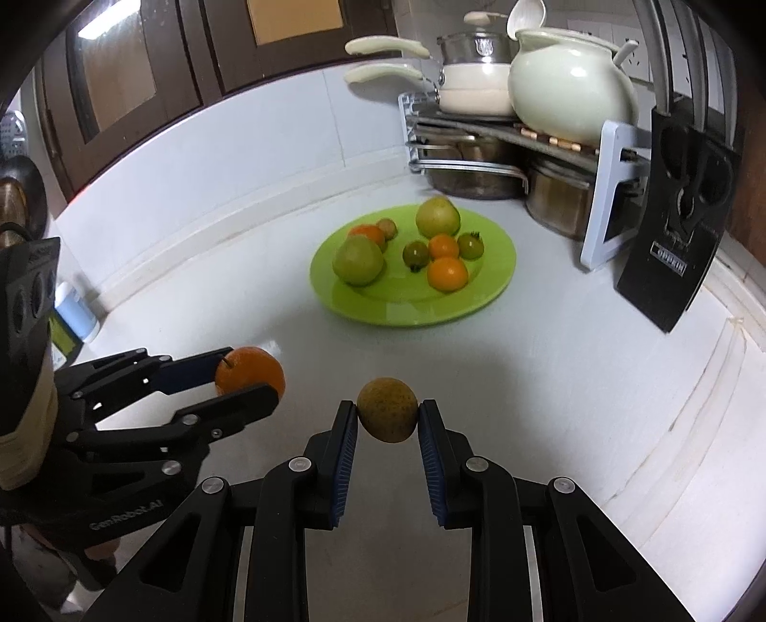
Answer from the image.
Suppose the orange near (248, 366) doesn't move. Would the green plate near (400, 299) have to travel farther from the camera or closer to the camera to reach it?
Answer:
closer
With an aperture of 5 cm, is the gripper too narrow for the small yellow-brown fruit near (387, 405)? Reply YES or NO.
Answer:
NO
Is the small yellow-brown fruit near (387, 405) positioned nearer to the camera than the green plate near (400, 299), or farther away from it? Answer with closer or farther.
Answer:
closer
